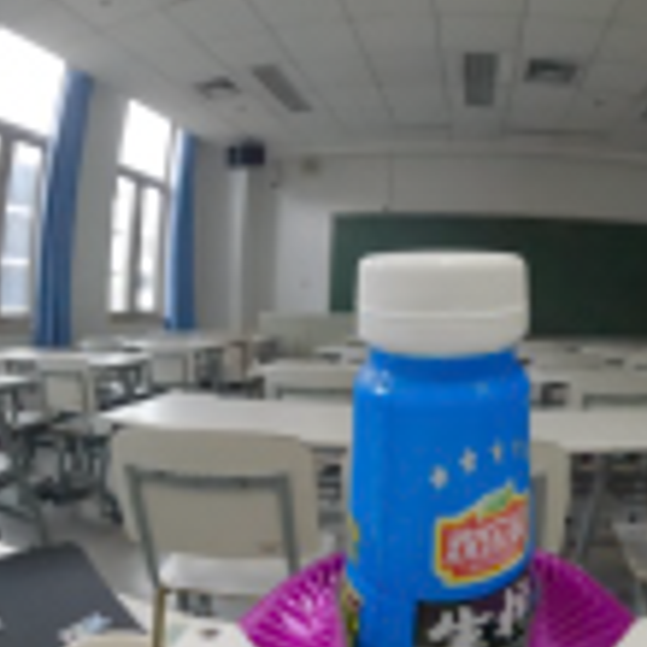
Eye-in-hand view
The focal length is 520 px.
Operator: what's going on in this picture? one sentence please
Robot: a blue bottle with a white cap stands in the foreground by something bright purple, in an empty classroom with pale desks and chairs, tall windows and a board on the front wall.
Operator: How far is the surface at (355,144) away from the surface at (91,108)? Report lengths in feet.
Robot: 11.0ft
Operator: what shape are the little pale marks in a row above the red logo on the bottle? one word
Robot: stars
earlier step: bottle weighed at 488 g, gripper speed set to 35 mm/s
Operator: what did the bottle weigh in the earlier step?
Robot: it weighed 488 g.
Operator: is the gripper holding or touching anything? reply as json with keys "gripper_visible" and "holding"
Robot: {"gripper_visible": false, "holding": null}
